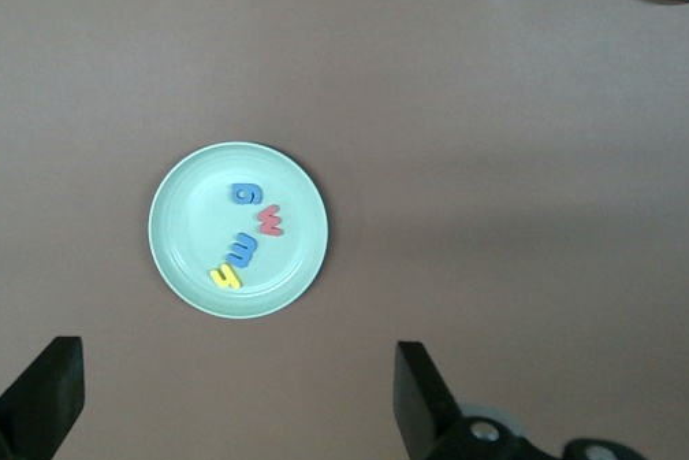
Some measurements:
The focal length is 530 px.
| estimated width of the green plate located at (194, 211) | 7.9 in |
